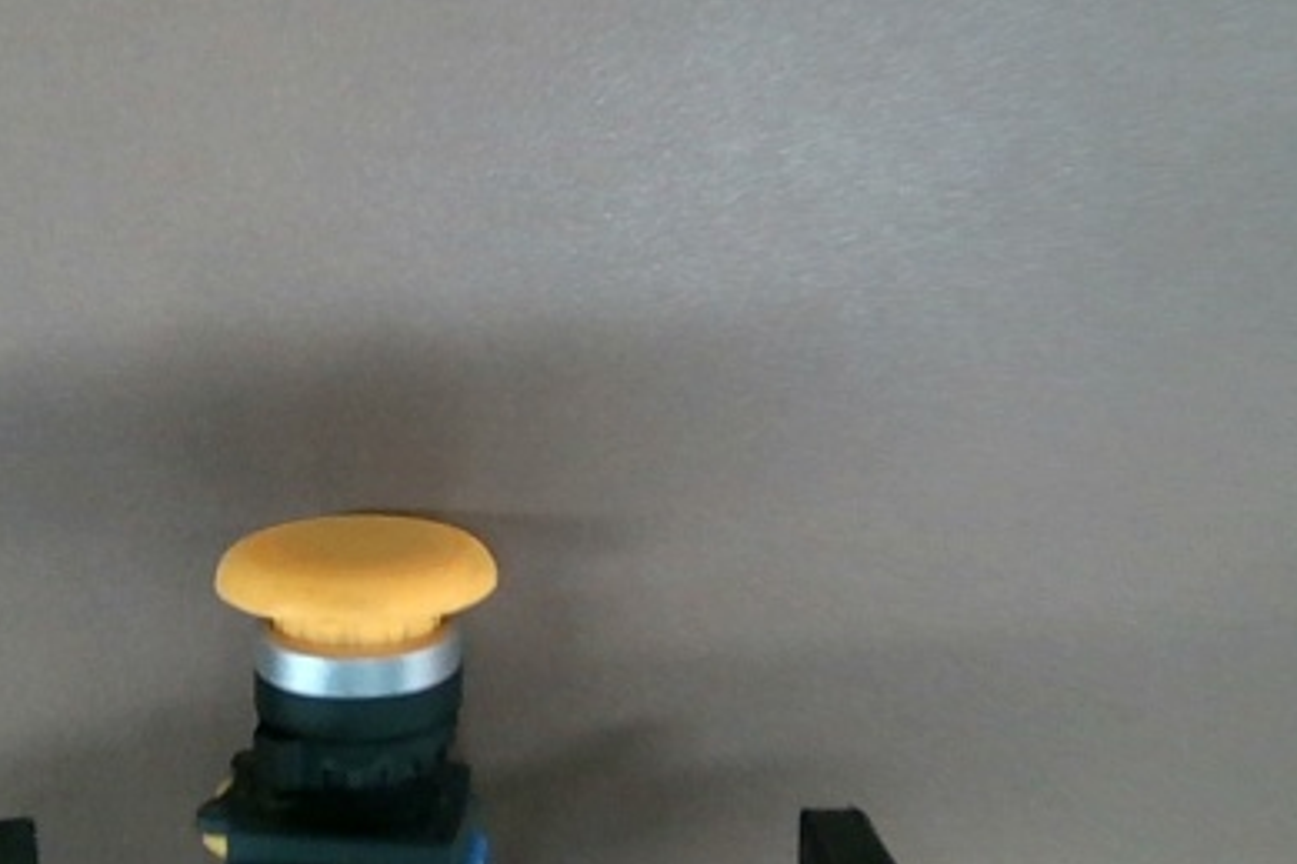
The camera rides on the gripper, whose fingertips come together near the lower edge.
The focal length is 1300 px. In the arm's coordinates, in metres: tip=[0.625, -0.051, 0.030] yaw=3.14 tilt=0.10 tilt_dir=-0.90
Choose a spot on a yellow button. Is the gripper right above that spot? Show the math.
Yellow button: pixel (355, 798)
Where the gripper would land: (437, 779)
Offset right in the picture ≈ -0.011 m
Offset up in the picture ≈ -0.001 m
Picture right, in the arm's axes = (cos(yaw), sin(yaw)) = (cos(3.14), sin(3.14)) = (-1.000, 0.002)
Picture up, in the arm's axes = (-sin(yaw), cos(yaw)) = (-0.002, -1.000)
Move = offset right × picture right + offset up × picture up = -0.011 × (-1.000, 0.002) + (-0.001) × (-0.002, -1.000) = (0.011, 0.001) m
Goal = tip + move = (0.625, -0.051) + (0.011, 0.001) = (0.636, -0.050) m
Length of the move = √(0.011² + 0.001²) = 0.011 m
Lined up (within 0.02 m)? 0.011 < 0.02, so yes
